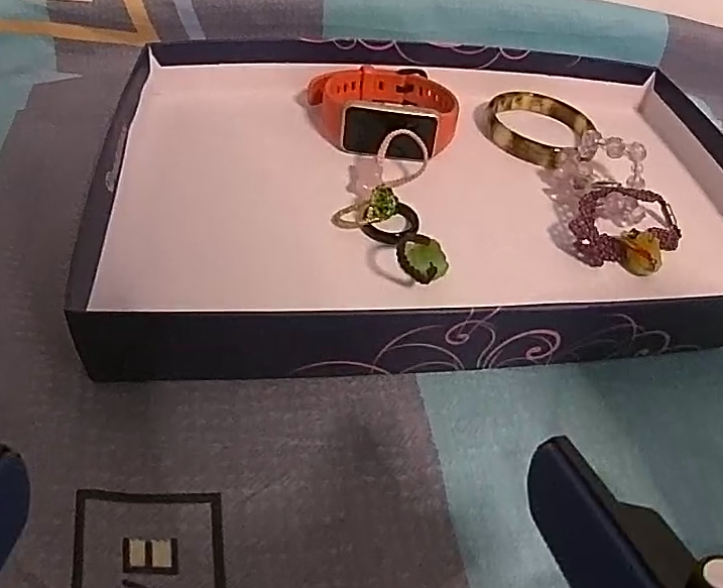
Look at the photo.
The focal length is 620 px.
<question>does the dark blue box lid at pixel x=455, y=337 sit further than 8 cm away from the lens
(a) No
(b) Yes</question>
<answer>(b) Yes</answer>
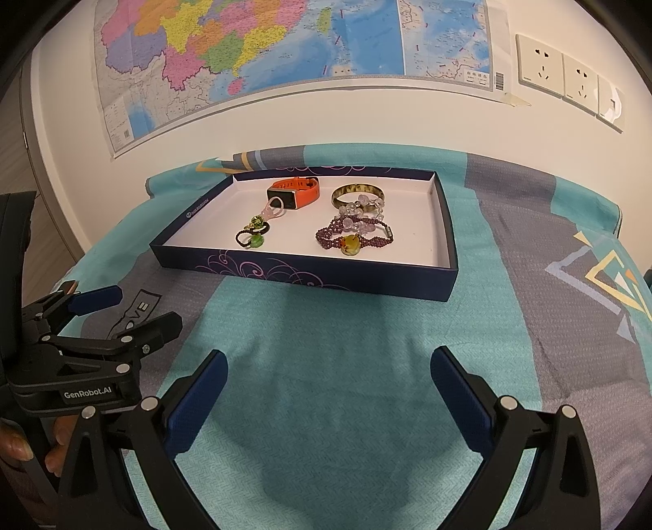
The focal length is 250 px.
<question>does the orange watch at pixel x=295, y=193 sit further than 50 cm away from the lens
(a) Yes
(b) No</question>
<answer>(b) No</answer>
